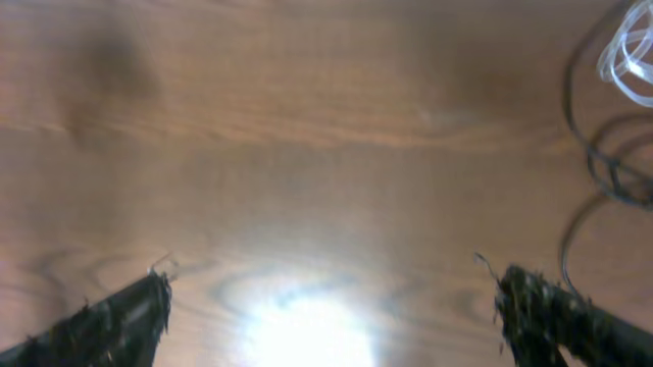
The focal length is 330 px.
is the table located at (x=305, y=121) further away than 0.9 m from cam No
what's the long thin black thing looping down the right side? It looks like a thin black cable or cord lying on the wood surface.
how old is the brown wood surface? Can't tell from the photo.
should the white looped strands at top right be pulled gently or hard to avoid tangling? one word Gently
